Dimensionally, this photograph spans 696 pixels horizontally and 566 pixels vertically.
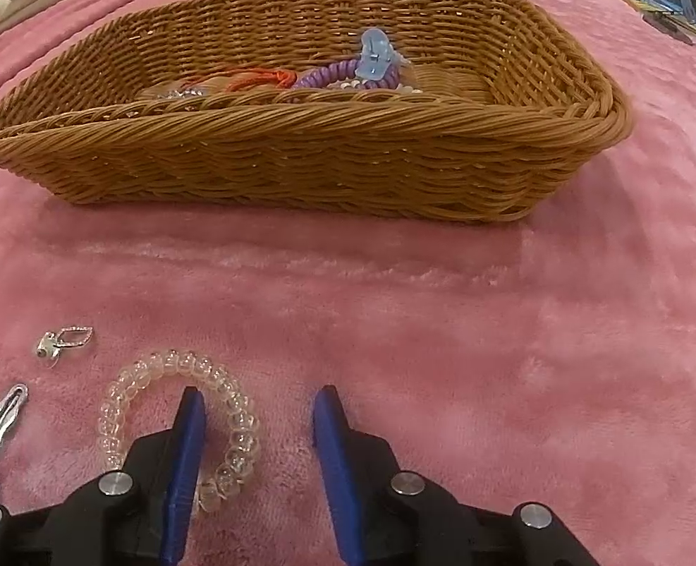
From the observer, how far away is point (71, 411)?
11.9 cm

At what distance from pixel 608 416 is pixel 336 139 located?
4.73 inches

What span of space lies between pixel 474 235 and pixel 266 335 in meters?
0.09

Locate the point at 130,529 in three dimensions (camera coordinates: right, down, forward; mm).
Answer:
(-37, 44, 61)

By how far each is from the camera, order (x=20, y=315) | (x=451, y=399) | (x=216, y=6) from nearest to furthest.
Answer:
(x=451, y=399), (x=20, y=315), (x=216, y=6)

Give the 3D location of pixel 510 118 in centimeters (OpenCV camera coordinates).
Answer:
(4.6, -4.5, 10.8)

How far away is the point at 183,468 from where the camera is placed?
0.08m

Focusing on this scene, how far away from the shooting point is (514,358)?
5.10 inches

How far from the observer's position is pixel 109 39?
235 millimetres

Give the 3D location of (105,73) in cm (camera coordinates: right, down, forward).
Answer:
(-15.4, -14.4, 23.3)

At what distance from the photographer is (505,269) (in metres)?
0.15

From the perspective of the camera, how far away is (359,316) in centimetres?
14.2

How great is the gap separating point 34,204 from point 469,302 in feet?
0.76

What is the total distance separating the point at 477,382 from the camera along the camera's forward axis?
0.410 feet

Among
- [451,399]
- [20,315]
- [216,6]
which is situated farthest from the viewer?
[216,6]

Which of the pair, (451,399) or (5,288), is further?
(5,288)

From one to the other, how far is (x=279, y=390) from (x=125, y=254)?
0.09 m

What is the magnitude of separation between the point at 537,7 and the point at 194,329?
0.792 feet

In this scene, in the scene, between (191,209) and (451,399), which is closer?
(451,399)

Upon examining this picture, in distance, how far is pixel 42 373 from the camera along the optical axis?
0.419 ft

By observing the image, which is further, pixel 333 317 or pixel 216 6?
pixel 216 6

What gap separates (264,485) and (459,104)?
116mm

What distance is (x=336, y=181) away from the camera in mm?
156
